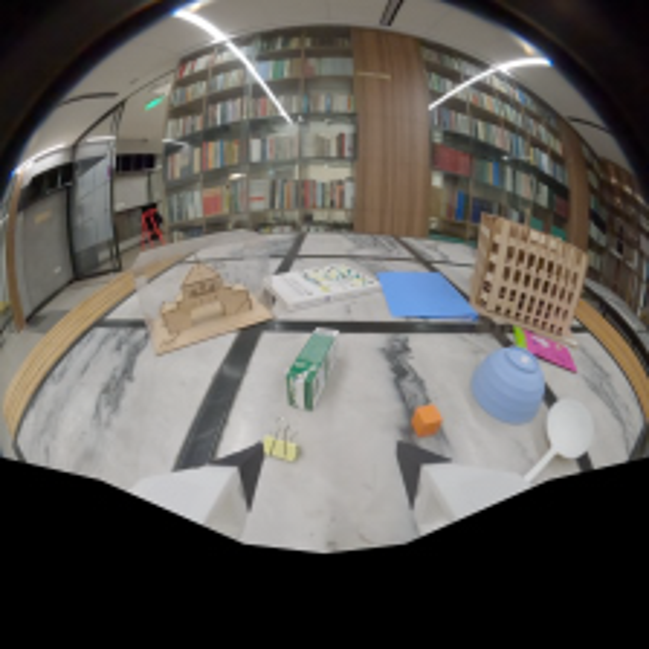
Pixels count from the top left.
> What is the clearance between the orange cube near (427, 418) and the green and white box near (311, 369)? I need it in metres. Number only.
0.127
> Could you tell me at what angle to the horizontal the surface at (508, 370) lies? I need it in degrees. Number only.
36
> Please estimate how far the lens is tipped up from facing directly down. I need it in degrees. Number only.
60
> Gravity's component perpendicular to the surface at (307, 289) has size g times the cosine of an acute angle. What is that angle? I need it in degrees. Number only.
3
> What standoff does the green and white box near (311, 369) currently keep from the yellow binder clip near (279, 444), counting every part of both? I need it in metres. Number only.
0.031
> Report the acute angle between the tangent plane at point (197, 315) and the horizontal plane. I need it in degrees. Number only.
90
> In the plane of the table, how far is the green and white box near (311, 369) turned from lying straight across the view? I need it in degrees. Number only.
73
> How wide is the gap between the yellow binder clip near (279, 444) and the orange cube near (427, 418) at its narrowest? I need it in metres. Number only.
0.149
